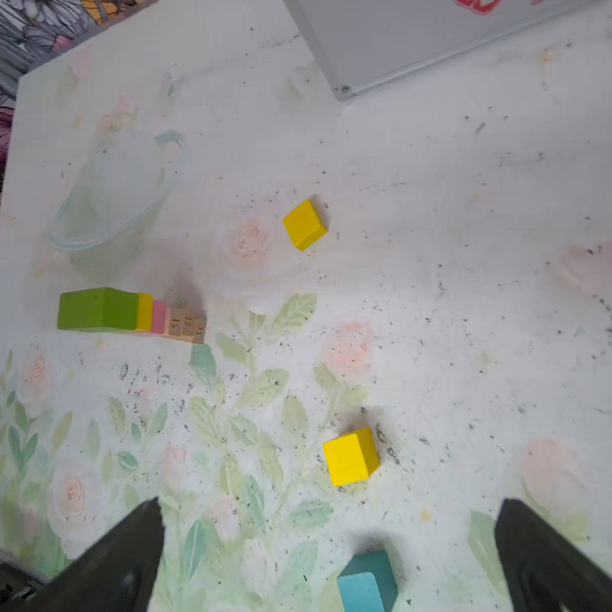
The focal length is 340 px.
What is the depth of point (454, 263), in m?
0.26
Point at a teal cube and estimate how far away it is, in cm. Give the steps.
Position in the image: (368, 587)
Edges: (339, 590), (394, 579)
Size in the image = √((394 − 339)² + (590 − 579)²) = 56 px
Physical size ≈ 4.1 cm
Distance = focal length × physical size ÷ size in the image = 340 × 4.1 ÷ 56 = 24.9 cm
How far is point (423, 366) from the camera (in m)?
0.26
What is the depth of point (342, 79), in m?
0.29
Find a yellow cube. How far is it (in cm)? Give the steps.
Position in the image: (351, 451)
Edges: (327, 465), (375, 450)
Size in the image = √((375 − 327)² + (465 − 450)²) = 50 px
Physical size ≈ 3.7 cm
Distance = focal length × physical size ÷ size in the image = 340 × 3.7 ÷ 50 = 25.2 cm
